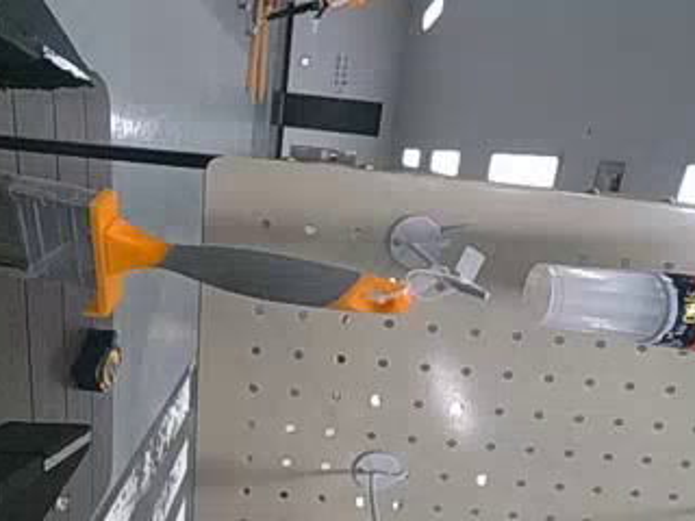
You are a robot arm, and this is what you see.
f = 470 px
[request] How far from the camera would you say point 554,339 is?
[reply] 0.33 meters
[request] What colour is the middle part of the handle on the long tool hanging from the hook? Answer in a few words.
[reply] Dark grey
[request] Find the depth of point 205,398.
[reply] 0.32 meters
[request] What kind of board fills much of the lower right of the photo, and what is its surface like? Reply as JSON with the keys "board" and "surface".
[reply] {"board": "pegboard", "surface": "beige with rows of small round holes"}
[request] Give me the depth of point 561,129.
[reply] 3.36 meters
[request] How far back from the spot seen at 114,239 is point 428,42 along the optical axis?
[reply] 4.59 meters
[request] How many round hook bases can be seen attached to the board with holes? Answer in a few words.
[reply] Two round bases
